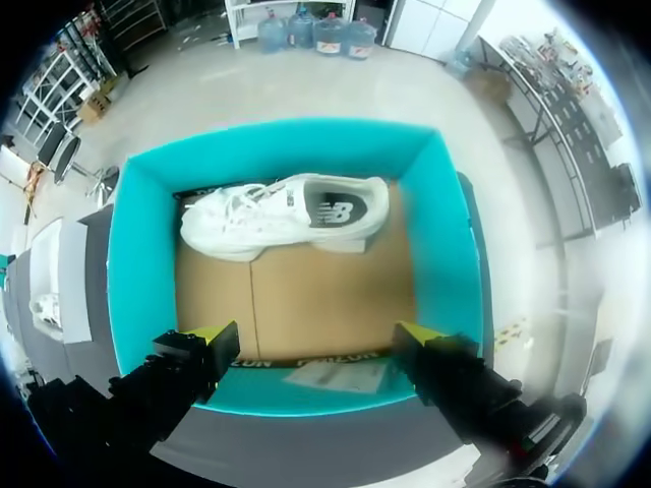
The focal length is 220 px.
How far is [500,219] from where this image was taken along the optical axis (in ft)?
1.197

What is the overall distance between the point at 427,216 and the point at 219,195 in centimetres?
27.8

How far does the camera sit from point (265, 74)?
38.9cm

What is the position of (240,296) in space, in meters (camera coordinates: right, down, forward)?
(-0.118, 0.075, 0.304)

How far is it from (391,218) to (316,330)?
0.695 ft

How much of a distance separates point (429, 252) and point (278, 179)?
0.812 feet

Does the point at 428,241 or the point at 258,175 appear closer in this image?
the point at 428,241

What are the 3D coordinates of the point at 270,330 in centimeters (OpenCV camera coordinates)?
(-7.2, 12.5, 29.7)

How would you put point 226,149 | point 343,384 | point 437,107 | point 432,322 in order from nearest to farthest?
point 343,384, point 226,149, point 432,322, point 437,107

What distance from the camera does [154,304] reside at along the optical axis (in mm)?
229

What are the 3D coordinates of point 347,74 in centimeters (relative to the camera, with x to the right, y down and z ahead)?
(7.0, -42.2, 40.0)

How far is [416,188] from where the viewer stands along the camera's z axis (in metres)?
0.283

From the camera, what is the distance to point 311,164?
0.284 meters

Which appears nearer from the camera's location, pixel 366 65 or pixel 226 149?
pixel 226 149

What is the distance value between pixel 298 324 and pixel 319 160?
23.5 cm

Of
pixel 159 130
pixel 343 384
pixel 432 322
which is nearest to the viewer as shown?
pixel 343 384

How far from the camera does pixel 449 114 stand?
1.310ft

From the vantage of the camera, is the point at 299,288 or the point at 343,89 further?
the point at 343,89

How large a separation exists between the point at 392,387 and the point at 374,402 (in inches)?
1.18

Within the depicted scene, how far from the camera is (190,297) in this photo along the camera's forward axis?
0.295 m

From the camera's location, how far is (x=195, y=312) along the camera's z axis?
0.291 metres

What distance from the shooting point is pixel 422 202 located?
0.273 metres

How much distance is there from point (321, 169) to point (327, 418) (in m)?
0.403
